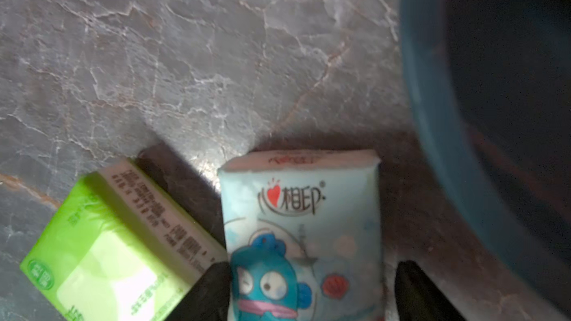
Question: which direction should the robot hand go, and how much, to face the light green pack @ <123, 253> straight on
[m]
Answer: left: 0.067 metres / up: 0.006 metres

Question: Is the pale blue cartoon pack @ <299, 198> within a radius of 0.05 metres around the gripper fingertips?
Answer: yes

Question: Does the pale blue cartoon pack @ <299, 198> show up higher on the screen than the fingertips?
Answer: yes

